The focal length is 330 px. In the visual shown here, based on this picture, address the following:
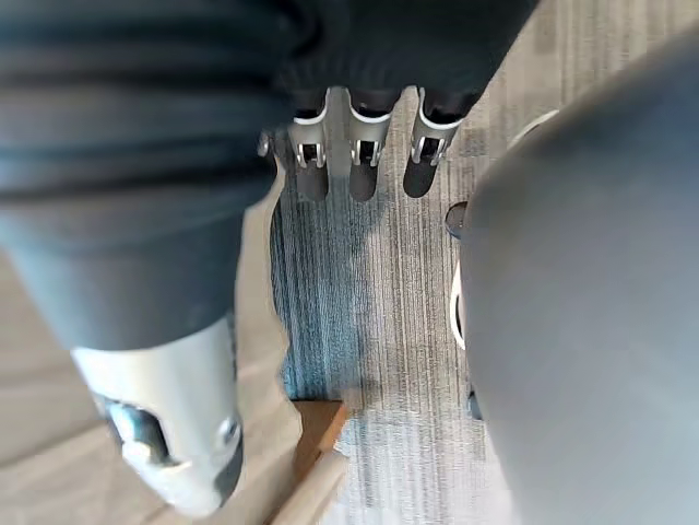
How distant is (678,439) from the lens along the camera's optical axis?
8.9 centimetres

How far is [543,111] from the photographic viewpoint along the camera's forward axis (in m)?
0.52

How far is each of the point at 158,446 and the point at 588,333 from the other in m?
0.13

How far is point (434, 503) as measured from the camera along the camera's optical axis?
2.162 ft

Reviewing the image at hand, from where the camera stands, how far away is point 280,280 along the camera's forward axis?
27.68 inches

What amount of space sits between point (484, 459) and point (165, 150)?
0.75 meters

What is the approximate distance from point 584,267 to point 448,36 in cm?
8.9

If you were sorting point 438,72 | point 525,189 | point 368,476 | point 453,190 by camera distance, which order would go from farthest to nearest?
point 368,476 > point 453,190 > point 525,189 > point 438,72

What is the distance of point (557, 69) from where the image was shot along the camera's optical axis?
1.640ft

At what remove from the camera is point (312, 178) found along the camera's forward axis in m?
0.16

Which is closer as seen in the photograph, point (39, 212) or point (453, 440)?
point (39, 212)

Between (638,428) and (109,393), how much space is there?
145 mm

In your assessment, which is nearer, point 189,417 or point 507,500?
point 189,417

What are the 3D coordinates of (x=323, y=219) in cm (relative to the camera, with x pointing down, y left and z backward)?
(-11.3, 3.4, -66.2)

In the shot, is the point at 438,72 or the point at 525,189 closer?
the point at 438,72

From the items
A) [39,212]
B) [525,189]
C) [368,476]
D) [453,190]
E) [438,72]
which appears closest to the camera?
[39,212]

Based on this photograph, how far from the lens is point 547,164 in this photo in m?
0.13

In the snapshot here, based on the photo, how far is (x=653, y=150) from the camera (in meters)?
0.10

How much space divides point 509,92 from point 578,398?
56.2cm

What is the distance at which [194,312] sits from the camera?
0.07 m

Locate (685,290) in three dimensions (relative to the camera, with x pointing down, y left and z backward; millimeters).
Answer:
(4, -94, -89)

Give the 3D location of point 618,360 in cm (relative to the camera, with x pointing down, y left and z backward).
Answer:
(2.7, -8.7, -10.3)
